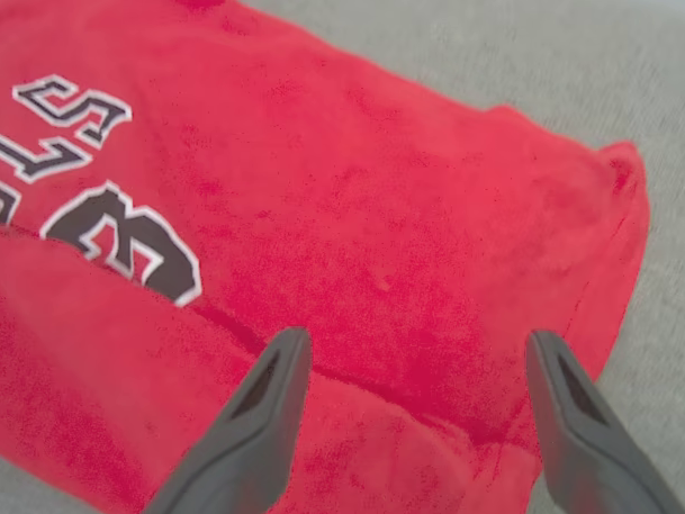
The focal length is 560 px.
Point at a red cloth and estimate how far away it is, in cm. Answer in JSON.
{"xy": [367, 251], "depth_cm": 21.8}
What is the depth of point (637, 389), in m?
0.203
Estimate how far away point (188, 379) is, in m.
0.186
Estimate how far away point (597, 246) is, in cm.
21.8
